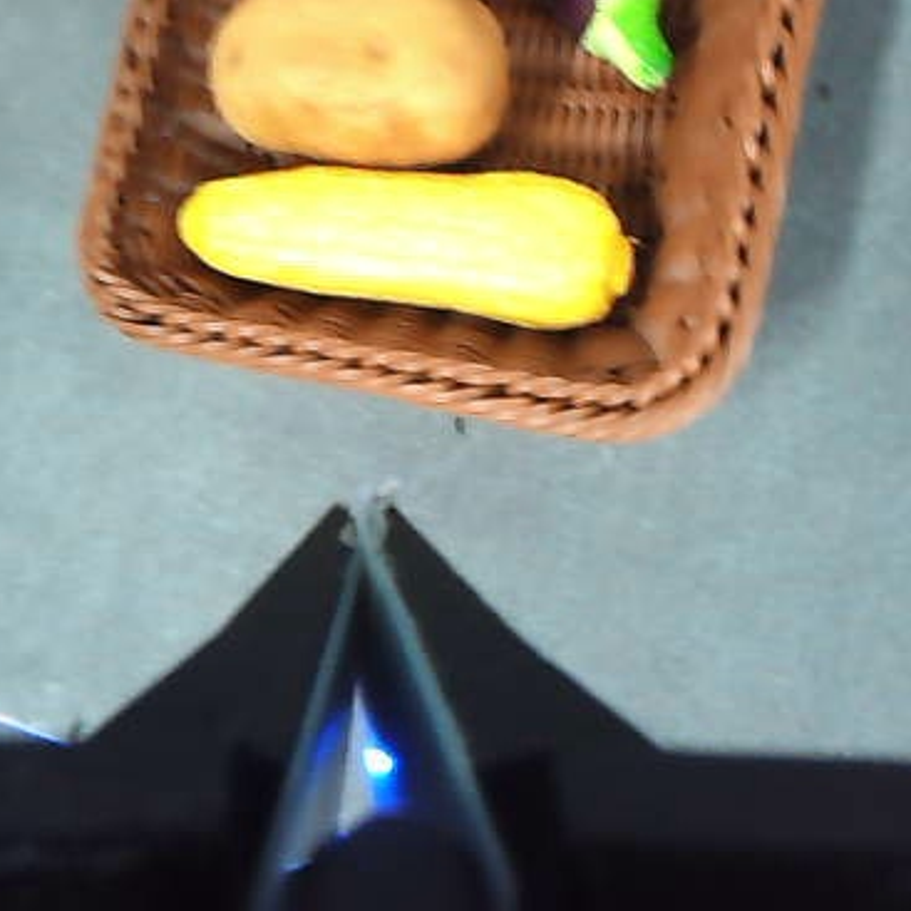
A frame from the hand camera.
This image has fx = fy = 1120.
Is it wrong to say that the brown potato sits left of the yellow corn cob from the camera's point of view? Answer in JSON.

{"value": "no"}

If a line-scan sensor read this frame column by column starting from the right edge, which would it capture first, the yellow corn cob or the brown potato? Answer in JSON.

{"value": "the yellow corn cob"}

